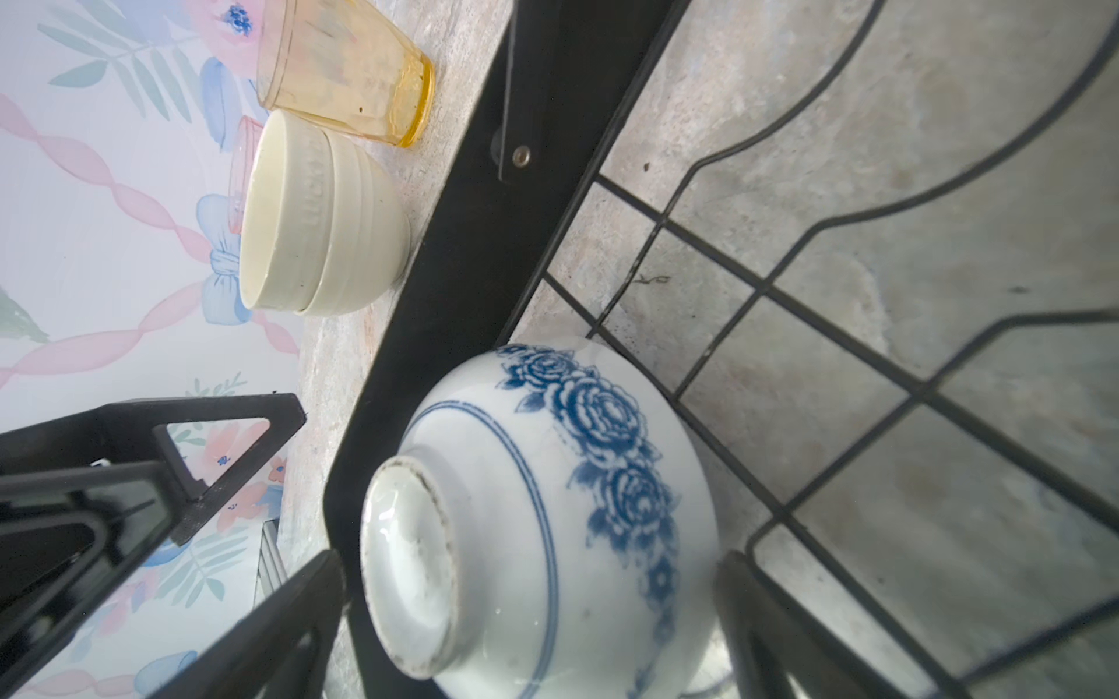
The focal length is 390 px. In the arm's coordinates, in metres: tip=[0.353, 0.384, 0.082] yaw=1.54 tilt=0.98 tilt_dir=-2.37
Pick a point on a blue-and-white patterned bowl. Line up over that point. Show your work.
Blue-and-white patterned bowl: pixel (542, 540)
Spot straight below the gripper: (656, 521)
Offset right in the image ≈ 0.011 m, ignoring height (the point only appears left of the landing spot because of the viewpoint)
Offset up in the image ≈ 0.010 m, ignoring height (the point only appears below the landing spot because of the viewpoint)
Image right, in the arm's axes = (cos(yaw), sin(yaw)) = (cos(1.54), sin(1.54)) = (0.031, 1.000)
Image up, in the arm's axes = (-sin(yaw), cos(yaw)) = (-1.000, 0.031)
Move = offset right · image right + offset up · image up = 0.011 · (0.031, 1.000) + 0.010 · (-1.000, 0.031) = (-0.010, 0.011) m
Target = tip + move = (0.353, 0.384) + (-0.010, 0.011) = (0.343, 0.395) m
Distance to move = √((-0.010)² + 0.011²) = 0.015 m
Lined up before the move (within 0.02 m)? 0.015 < 0.02, so yes
